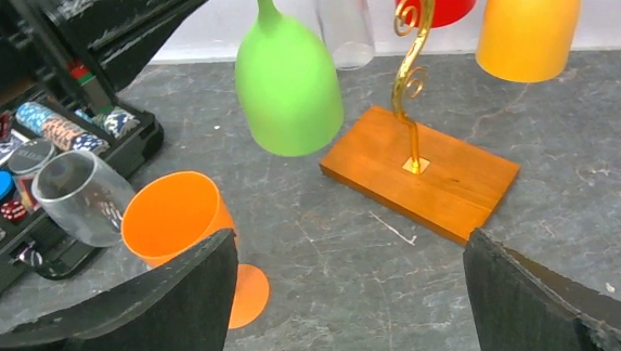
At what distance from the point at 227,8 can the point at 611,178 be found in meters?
0.593

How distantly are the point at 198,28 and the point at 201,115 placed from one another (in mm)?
163

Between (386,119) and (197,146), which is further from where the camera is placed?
(197,146)

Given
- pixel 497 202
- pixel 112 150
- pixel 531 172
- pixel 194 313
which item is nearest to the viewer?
pixel 194 313

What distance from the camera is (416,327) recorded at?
0.453 meters

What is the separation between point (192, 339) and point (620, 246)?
0.495 m

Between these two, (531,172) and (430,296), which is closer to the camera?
(430,296)

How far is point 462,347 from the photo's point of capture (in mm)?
432

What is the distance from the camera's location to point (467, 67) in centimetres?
66.9

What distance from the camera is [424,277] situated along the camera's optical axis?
484 mm

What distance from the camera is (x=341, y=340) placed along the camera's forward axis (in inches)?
18.20

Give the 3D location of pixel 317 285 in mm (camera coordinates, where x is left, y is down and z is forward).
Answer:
(-9, 119, 506)

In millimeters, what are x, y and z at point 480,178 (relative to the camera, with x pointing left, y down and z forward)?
(-196, 3, 522)

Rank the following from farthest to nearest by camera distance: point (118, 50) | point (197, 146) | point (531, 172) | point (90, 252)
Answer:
point (197, 146) > point (90, 252) > point (531, 172) > point (118, 50)

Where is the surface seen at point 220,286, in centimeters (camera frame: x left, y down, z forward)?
(2.4, 3.0, 13.1)

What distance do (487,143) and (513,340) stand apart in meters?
0.514

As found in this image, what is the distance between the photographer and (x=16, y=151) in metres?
0.655

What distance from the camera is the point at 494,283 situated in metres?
0.113

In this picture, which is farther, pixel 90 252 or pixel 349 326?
pixel 90 252

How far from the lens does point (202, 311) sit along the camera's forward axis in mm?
116

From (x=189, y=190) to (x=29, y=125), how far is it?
388mm

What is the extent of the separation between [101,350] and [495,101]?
62.8 centimetres

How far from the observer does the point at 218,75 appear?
0.775m
